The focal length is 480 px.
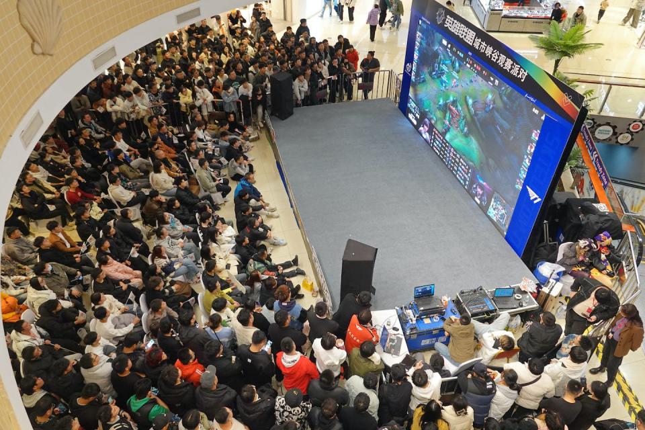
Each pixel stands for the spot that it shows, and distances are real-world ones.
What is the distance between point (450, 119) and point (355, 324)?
539 cm

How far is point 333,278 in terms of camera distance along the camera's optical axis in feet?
24.8

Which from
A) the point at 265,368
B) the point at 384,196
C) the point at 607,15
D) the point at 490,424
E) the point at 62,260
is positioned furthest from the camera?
the point at 607,15

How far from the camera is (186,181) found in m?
8.59

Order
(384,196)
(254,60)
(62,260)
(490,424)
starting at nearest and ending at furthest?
(490,424)
(62,260)
(384,196)
(254,60)

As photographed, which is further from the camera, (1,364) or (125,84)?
(125,84)

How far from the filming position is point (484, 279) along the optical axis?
7.54m

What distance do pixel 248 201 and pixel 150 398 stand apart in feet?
13.7

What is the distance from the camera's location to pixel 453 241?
8211 millimetres

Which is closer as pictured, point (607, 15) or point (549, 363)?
point (549, 363)

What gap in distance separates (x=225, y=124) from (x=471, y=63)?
499cm

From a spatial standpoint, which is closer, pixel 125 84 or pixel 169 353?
pixel 169 353

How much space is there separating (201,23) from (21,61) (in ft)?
37.4

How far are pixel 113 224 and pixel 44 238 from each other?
37.1 inches

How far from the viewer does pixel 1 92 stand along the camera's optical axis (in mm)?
3416

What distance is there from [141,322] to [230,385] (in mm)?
1605

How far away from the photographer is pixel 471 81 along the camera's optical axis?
853cm

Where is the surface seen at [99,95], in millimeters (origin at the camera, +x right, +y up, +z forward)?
(-4701, 2510, 10031)

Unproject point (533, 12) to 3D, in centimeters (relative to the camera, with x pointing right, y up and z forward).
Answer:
(707, 680, 1600)

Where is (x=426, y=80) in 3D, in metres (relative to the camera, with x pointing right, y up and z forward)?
(2.22, 2.85, 10.15)

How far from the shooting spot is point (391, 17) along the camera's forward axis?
17.6 meters

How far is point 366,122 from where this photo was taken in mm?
11289

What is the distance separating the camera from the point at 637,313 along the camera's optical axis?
5.51m
